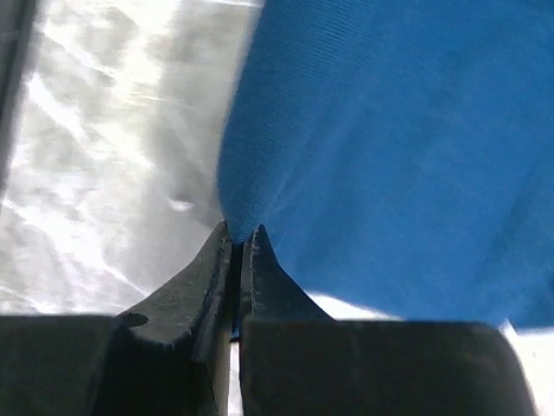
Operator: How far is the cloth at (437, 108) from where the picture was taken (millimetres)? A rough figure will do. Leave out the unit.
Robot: 200
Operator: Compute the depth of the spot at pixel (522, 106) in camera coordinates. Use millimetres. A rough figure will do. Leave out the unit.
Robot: 209
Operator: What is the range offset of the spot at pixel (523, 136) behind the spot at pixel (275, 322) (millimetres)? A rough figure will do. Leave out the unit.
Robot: 181
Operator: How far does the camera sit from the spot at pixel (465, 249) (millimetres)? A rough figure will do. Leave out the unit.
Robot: 231
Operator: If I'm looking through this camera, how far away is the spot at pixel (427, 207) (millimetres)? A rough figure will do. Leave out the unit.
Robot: 218
